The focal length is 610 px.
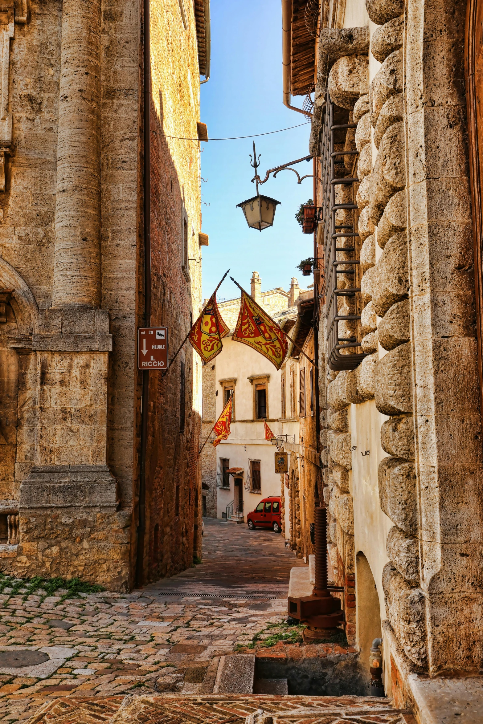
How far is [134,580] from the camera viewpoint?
8188 mm

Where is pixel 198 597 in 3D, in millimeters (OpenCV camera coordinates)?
(-538, 2983, 7707)

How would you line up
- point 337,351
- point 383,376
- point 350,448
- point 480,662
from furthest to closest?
point 350,448
point 337,351
point 383,376
point 480,662

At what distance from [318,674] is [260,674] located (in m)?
0.42

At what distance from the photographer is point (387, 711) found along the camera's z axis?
2.36 meters

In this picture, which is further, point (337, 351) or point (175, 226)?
point (175, 226)

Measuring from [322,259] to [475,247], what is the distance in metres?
8.19

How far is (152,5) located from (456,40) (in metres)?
9.55

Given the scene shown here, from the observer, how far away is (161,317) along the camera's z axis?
34.9ft

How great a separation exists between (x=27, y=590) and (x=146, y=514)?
205 cm

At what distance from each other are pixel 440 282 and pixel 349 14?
330 cm

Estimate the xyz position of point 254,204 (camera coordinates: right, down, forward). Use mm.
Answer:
(187, -2333, 9023)

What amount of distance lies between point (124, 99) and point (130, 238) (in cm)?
207

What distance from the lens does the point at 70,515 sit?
7766mm

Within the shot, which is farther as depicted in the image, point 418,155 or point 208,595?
point 208,595

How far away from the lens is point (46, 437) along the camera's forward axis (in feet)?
26.0

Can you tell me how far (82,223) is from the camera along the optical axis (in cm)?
829

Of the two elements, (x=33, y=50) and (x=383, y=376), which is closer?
(x=383, y=376)

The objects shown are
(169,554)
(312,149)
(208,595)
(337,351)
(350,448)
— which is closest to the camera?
(337,351)

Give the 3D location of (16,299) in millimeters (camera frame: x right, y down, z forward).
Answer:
(-3138, -867, 8516)

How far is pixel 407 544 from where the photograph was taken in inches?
93.4

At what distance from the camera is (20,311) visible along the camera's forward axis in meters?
8.54

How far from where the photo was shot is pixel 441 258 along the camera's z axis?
2.32 meters
